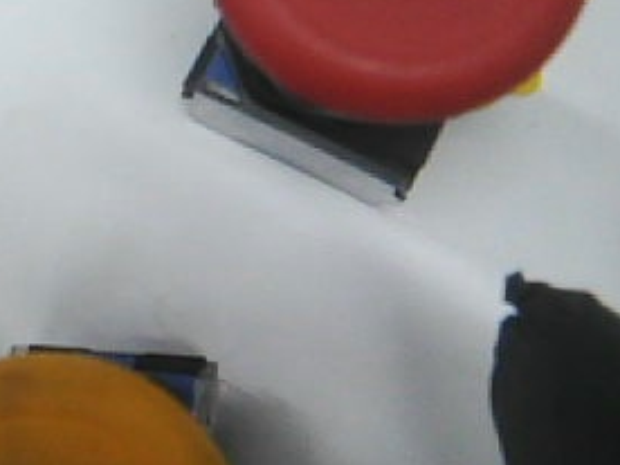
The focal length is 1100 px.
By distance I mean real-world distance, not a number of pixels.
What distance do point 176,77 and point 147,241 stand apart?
0.028 m

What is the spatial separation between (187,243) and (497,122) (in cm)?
5.4

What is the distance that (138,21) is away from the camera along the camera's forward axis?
0.592ft

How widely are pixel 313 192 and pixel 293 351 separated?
0.025m

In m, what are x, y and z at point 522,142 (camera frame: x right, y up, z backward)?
(0.034, 0.015, -0.185)

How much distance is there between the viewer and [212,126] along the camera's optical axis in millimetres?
177

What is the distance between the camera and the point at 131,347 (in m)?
0.175

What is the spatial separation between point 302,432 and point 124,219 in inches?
1.70

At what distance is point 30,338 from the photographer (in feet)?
0.569

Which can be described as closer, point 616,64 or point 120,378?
point 120,378

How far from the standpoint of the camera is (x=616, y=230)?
18.5 centimetres

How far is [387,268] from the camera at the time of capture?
0.180m

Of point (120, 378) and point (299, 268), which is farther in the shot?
point (299, 268)

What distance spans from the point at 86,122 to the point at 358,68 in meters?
0.083

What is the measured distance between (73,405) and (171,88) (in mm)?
89

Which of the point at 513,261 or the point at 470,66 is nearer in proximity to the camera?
the point at 470,66

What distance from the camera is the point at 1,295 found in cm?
17.4

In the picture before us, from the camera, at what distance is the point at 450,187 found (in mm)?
183

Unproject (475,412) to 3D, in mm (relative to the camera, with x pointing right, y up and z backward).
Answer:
(25, -27, -179)

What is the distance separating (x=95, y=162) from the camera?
0.177 meters

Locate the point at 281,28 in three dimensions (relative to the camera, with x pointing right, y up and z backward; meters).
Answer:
(-0.003, 0.020, -0.105)
